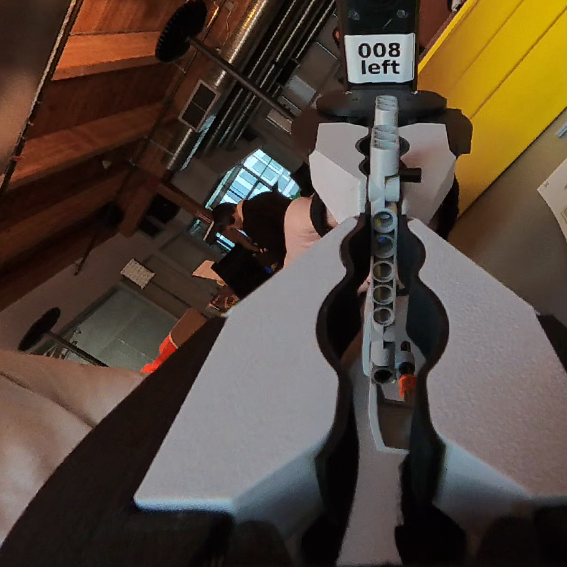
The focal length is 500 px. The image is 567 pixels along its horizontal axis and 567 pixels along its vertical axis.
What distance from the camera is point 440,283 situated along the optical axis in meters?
0.099

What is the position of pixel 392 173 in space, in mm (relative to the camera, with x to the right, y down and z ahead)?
(31, -31, 134)

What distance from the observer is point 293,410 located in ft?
0.256

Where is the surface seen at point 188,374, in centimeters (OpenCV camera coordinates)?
(-1.4, 1.5, 8.8)

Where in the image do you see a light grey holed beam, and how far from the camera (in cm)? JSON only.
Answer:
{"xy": [384, 294], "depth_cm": 13.5}

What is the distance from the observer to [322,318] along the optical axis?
9.5 cm

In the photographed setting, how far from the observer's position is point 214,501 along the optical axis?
0.069m

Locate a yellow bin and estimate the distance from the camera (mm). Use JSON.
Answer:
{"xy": [557, 48], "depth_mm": 305}

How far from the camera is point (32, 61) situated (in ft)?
10.611

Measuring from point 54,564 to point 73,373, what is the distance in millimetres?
411

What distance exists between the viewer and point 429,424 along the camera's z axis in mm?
71

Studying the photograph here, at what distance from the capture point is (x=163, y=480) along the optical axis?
2.86 inches

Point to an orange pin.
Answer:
(407,383)

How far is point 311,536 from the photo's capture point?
0.239 metres
